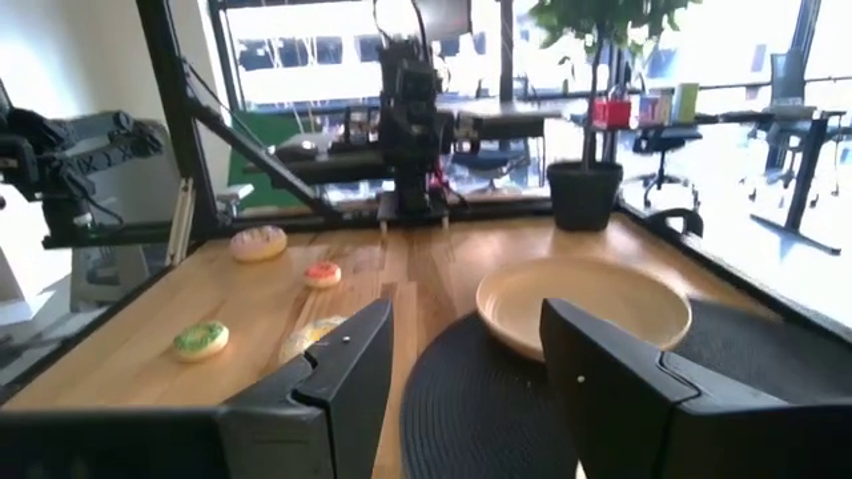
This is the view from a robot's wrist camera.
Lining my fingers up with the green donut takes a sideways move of 0.25 m left.
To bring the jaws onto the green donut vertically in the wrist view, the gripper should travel 0.19 m down.
